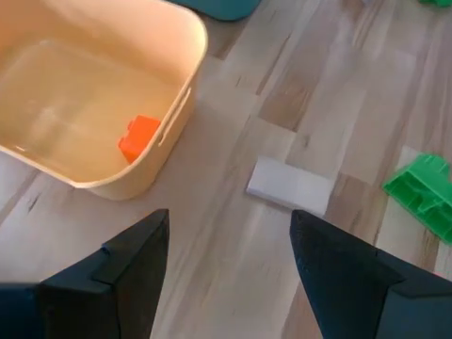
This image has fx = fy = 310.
[request] If the camera photo were rotated 360 degrees, which side of the tan block seen at (289, 185) would the green block seen at (438, 197) appear on: right or left?
[reply] right
[request] If this photo is mirrored horizontally, which side of the green block seen at (438, 197) will the tan block seen at (289, 185) be on, left or right?
[reply] right
